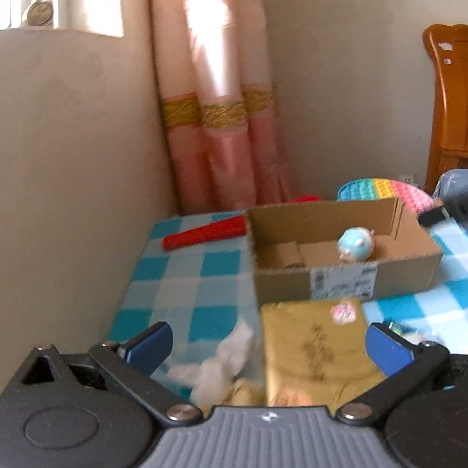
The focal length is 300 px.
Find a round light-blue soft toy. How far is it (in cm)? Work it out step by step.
Location: (355, 243)
Edges: (337, 244), (374, 244)
Apparent span = 374 - 337 = 37 px
Physical span: about 4.8 cm
Depth = focal length * physical span / apparent span = 300 * 4.8 / 37 = 38.9 cm
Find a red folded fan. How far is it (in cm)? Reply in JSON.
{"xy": [205, 231], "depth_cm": 46.6}
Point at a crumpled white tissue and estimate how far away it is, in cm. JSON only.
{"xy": [220, 365], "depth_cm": 23.3}
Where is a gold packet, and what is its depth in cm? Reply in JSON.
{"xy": [313, 353], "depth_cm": 21.8}
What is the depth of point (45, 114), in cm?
20.3
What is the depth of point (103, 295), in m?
0.320
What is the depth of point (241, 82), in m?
0.533
